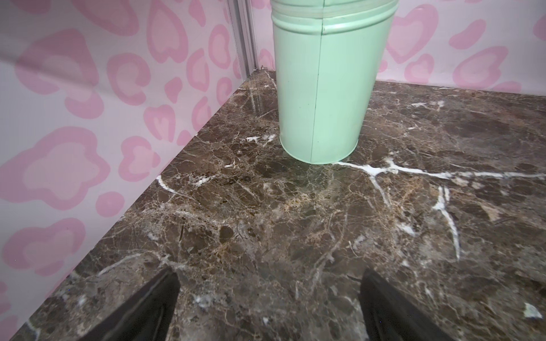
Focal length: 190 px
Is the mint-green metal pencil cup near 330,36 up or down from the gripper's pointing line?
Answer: You'd move up.
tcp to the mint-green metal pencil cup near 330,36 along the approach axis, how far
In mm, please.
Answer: Estimated 100 millimetres.
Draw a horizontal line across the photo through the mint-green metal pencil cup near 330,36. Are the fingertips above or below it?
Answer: The fingertips appear below the mint-green metal pencil cup near 330,36 in the photo.
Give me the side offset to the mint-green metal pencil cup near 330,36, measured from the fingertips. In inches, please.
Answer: Just about 1.8 inches to the right.
